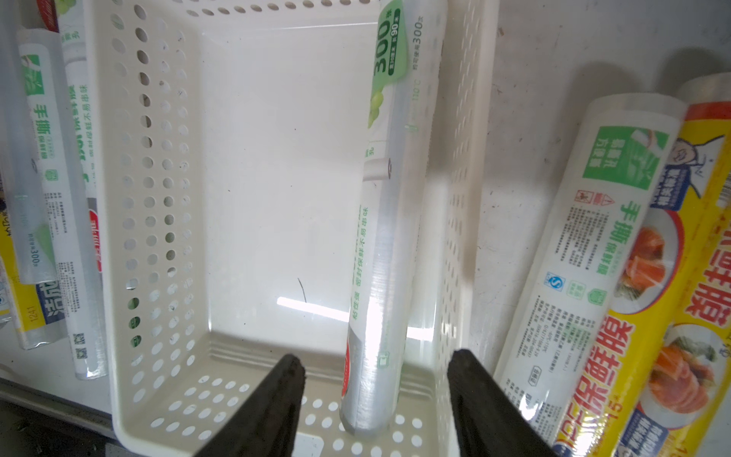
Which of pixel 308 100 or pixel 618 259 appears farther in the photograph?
pixel 308 100

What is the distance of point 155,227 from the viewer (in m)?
0.21

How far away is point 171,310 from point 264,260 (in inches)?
3.61

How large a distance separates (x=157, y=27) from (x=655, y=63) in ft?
1.22

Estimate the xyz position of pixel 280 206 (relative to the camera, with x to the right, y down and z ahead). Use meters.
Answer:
(-0.081, -0.016, 0.237)

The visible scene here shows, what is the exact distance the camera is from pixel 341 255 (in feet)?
0.77

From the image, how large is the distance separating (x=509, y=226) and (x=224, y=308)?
0.905 feet

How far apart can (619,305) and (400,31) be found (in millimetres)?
224

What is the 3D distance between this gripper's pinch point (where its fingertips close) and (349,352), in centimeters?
11.0

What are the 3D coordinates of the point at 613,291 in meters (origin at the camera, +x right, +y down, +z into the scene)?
(0.158, 0.039, 0.164)

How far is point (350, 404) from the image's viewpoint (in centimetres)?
19.5

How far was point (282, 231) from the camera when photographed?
23.9 centimetres

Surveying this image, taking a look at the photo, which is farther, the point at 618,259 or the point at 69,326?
the point at 69,326

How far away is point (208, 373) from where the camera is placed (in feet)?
0.83

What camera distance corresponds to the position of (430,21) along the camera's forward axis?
0.16 metres

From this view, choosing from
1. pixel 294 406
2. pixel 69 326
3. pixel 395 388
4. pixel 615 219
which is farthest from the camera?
pixel 69 326

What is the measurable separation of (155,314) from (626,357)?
0.36 meters

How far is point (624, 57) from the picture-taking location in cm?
18.4

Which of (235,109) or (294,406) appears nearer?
(294,406)

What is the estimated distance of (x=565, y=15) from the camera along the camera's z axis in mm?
188

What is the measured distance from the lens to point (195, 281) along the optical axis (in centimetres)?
25.0

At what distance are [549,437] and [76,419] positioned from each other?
0.52 meters

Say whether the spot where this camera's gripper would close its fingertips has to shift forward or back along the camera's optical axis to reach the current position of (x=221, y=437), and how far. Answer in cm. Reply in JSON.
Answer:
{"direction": "back", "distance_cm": 3.5}

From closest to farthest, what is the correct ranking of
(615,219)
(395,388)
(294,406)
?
1. (294,406)
2. (615,219)
3. (395,388)

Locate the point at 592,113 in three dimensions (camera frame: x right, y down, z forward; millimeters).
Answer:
(148, -69, 168)

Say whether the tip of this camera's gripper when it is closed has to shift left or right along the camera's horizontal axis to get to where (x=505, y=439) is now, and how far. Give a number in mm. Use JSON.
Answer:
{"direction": "right", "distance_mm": 27}

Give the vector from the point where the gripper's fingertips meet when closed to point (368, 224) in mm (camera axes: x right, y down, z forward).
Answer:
(-4, -52, 86)
